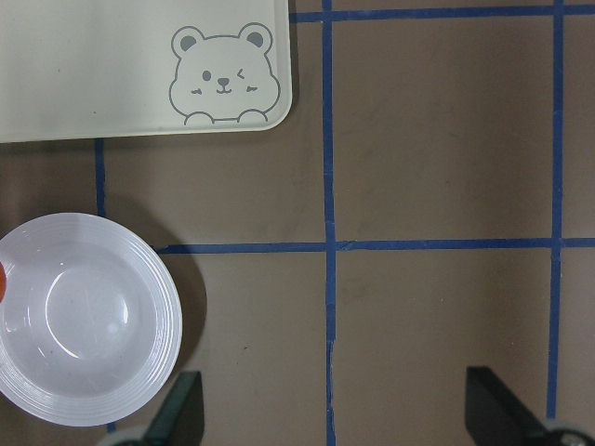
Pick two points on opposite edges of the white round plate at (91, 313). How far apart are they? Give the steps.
True size ~ 22.5 cm
Opposite edges: (90, 216), (90, 425)
Apparent size = 425 - 216 = 209 px
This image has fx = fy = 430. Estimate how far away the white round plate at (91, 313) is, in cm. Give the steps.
Distance = focal length * true size / apparent size = 430 * 22.5 / 209 = 46.3 cm
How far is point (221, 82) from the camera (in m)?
0.45
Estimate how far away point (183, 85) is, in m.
0.45
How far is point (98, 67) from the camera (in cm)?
45.1
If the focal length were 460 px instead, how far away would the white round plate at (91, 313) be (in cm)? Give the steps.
Distance = focal length * true size / apparent size = 460 * 22.5 / 209 = 49.5 cm
